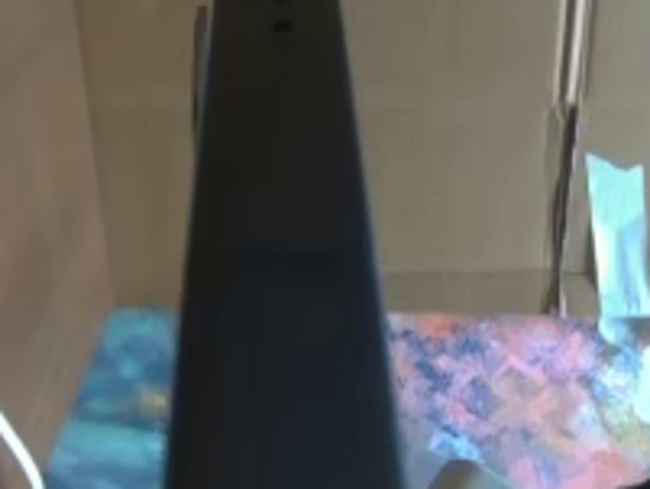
### Guess how far the surface at (580, 218) is from the lens. Report lengths in centimeters. Just the number.
98.8

### Depth check: is the surface at (586, 390) in front of the surface at (66, 396) from the camera's point of view? Return a boolean.
false

### how far is it the surface at (586, 390) to the surface at (538, 199)
Report lengths in centimeters. Just the number.
22.8

### Could you estimate how far the surface at (635, 263) is from the camera, in centimeters? Just the number.
100.7

### Find the distance between the surface at (635, 263) and the surface at (66, 396). Report lengths in centimeters. Just the number.
53.9

### Find the real distance, not the image one, between the surface at (66, 442) and the surface at (357, 21). Report lengths in centimeters. Just the number.
49.3

### What's the depth to the surface at (538, 199), in centimeters? Just the number.
98.1

### Tell me how far into the scene the surface at (66, 442) sits, measured from the camera. Report lengths in centimeters. Just the number.
102.8

